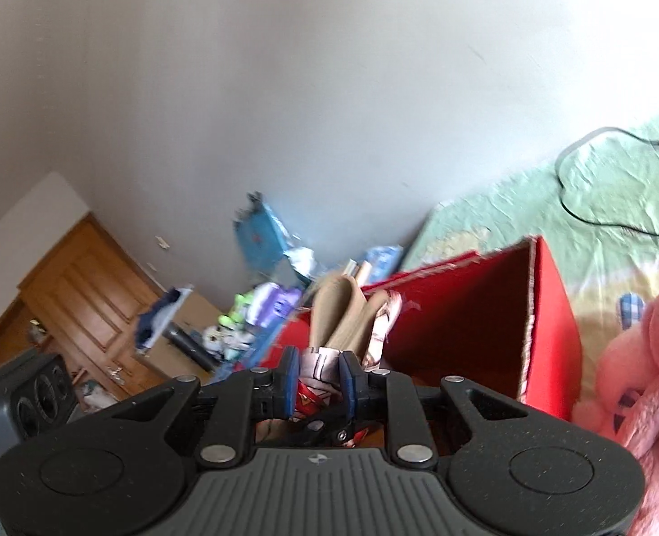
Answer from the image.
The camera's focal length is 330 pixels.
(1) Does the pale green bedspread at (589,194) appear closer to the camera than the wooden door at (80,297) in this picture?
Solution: Yes.
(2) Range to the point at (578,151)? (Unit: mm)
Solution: 387 mm.
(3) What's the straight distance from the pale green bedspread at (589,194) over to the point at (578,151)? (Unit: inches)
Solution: 5.1 in.
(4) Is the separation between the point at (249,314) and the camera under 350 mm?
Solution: No.
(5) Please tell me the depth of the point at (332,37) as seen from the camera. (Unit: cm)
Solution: 50.7 cm.
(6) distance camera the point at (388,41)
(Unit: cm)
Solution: 46.6 cm.
